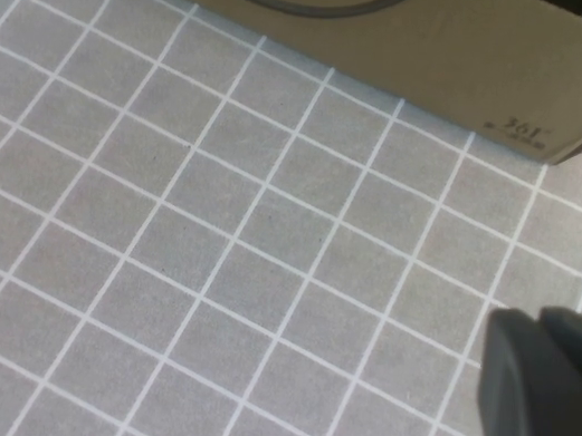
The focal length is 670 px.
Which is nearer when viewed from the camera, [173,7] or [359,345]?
[359,345]

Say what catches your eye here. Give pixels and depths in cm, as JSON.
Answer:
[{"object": "box", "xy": [463, 58], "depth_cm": 37.6}]

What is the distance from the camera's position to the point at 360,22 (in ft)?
1.265

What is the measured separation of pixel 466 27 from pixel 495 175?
0.324ft

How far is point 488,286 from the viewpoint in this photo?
1.272 feet

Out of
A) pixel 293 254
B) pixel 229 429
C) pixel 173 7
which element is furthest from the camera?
pixel 173 7

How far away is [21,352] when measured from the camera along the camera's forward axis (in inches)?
13.76

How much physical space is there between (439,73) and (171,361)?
222mm

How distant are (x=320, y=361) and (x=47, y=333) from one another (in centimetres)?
14.6

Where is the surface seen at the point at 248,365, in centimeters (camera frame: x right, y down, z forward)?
(-2.3, 7.9, 35.9)

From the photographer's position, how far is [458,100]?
0.404 m

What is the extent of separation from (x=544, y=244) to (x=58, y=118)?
295 millimetres

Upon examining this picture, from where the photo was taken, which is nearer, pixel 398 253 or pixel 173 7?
pixel 398 253

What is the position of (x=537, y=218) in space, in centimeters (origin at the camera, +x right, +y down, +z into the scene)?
(14.6, 0.0, 40.6)

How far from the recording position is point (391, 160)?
0.409 meters

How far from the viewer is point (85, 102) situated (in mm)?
402

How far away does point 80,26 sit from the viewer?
0.418 metres

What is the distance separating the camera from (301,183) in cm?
39.8
